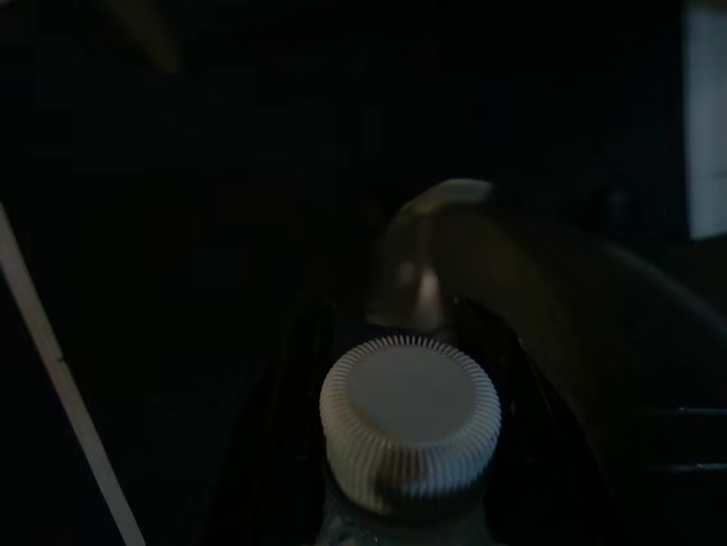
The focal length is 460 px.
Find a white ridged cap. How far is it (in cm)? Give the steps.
Position in the image: (410, 408)
Edges: (326, 441), (496, 395)
Apparent size = sqrt((496 - 326)**2 + (441 - 395)**2) = 176 px
Physical size ~ 2.8 cm
Distance = focal length * physical size / apparent size = 460 * 2.8 / 176 = 7.3 cm
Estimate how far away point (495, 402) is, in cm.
7.3
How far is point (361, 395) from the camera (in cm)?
7.2
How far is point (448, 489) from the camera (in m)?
0.065
